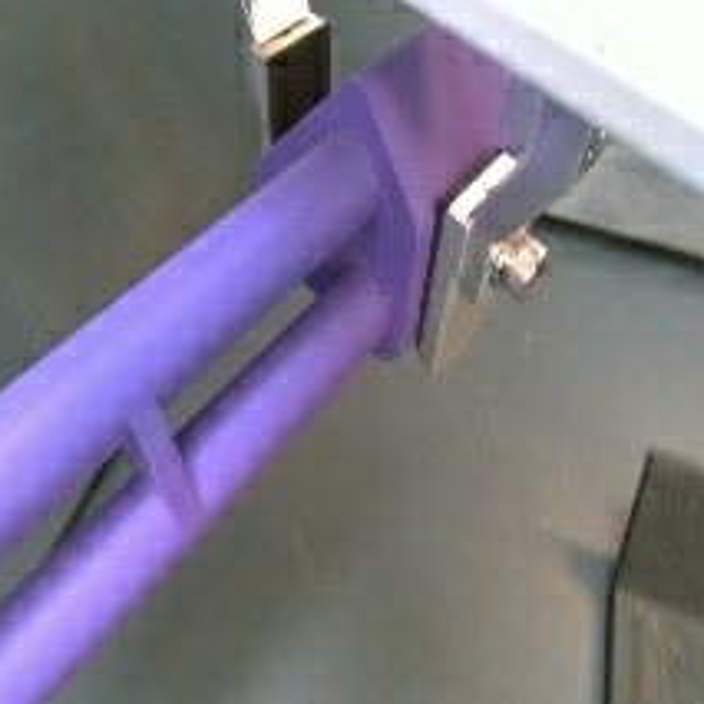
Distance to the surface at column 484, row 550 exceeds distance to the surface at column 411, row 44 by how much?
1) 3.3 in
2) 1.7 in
1)
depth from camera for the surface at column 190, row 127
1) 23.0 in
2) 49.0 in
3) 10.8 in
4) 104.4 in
3)
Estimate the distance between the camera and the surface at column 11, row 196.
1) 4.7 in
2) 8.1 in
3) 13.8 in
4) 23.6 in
2)
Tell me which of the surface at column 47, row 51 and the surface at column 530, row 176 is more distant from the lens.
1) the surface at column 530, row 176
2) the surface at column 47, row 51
2)
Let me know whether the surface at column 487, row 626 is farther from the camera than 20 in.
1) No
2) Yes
1)
